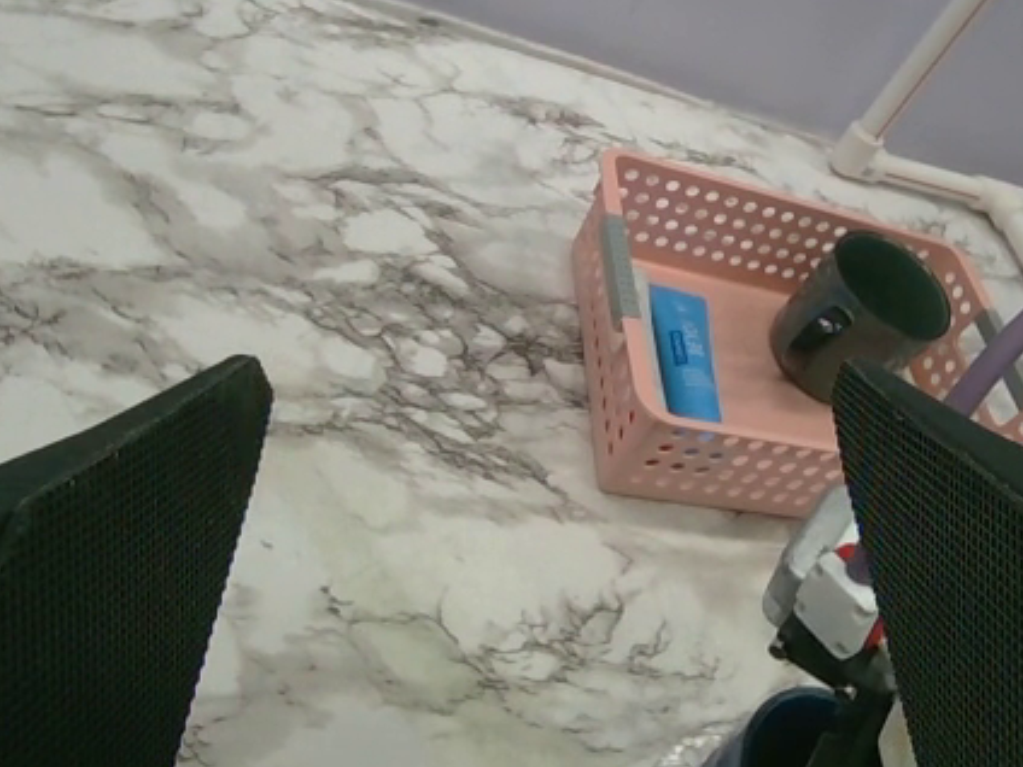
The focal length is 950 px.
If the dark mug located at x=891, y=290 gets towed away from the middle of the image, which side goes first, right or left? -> right
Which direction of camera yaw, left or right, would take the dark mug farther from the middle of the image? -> left
